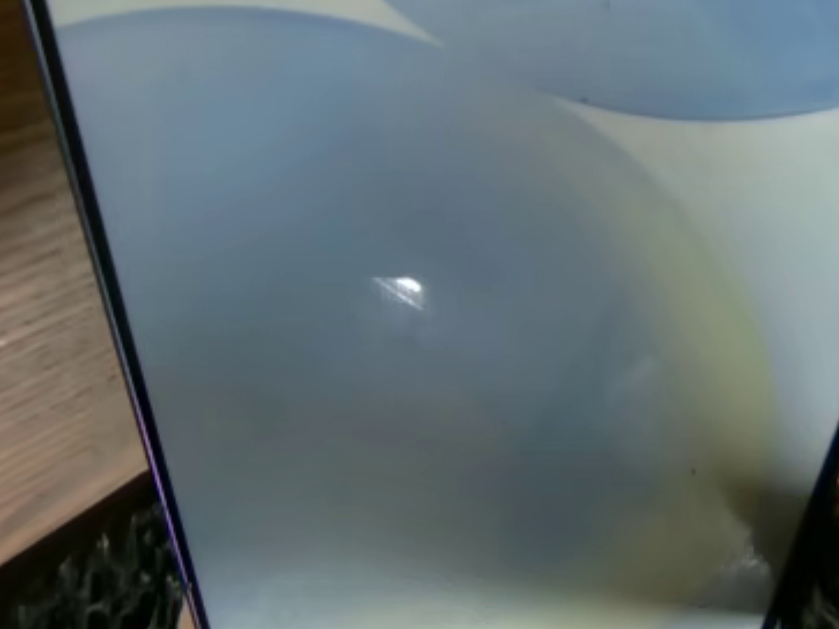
In gripper coordinates, the offset from the fingertips to the phone seen at x=516, y=93 is 0 in right, 2 in up and 0 in back.
